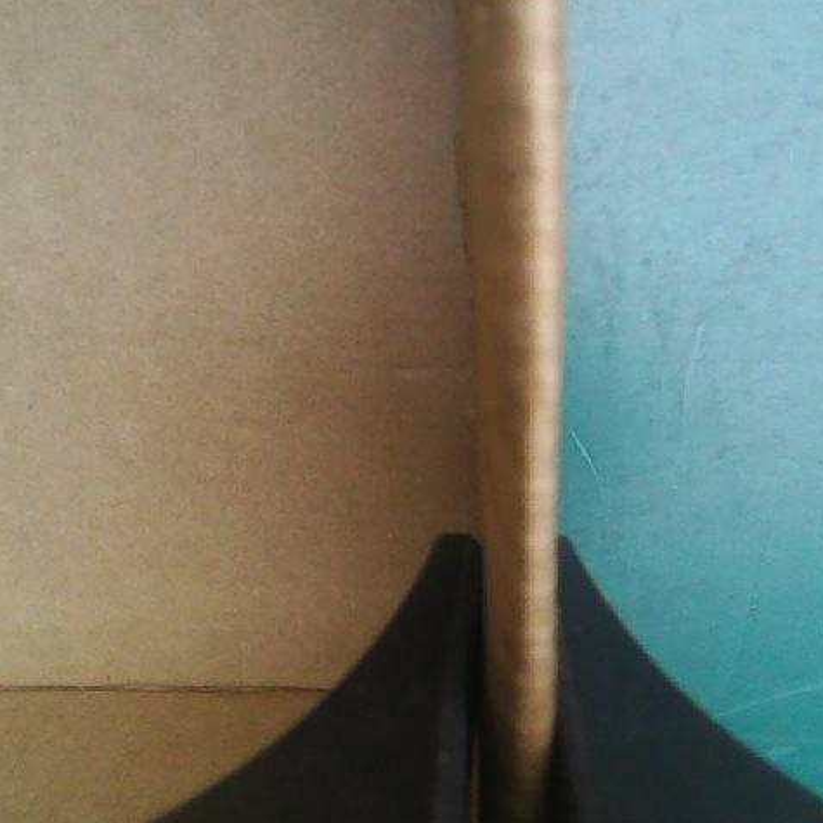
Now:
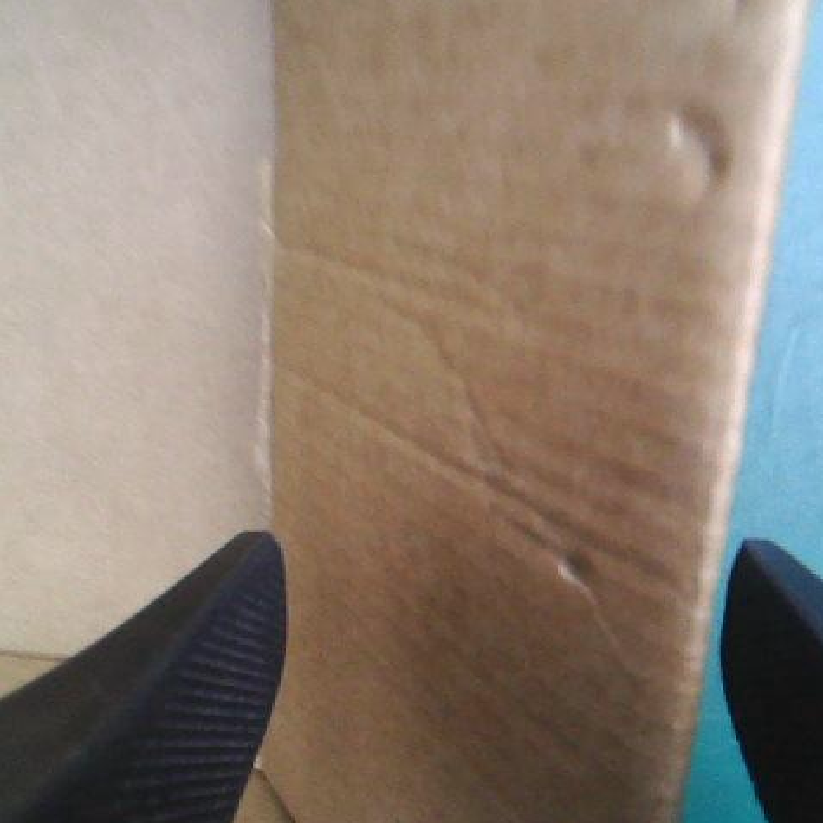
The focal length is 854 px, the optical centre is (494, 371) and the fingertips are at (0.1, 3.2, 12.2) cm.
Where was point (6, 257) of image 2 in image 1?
out of view
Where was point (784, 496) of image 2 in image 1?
[699, 491]
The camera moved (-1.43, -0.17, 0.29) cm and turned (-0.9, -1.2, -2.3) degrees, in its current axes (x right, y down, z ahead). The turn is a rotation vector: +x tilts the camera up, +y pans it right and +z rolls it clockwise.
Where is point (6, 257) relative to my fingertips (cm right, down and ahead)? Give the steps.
Same point in image 1: out of view, so can't triangulate
Estimated depth ≈ 18.0 cm
Right of the camera = (x − centre x) × depth ÷ focal length = (6 − 494) × 18.0 ÷ 854 = -10.3 cm
Down from the camera = (y − centre y) × depth ÷ focal length = (257 − 371) × 18.0 ÷ 854 = -2.4 cm
From the fingertips = (right, down, depth) − fingertips = (-10.3, -2.4, 18.0) − (0.1, 3.2, 12.2) = (-10.4, -5.6, 5.8) cm
If I closed now, would that point be between the fingertips? no
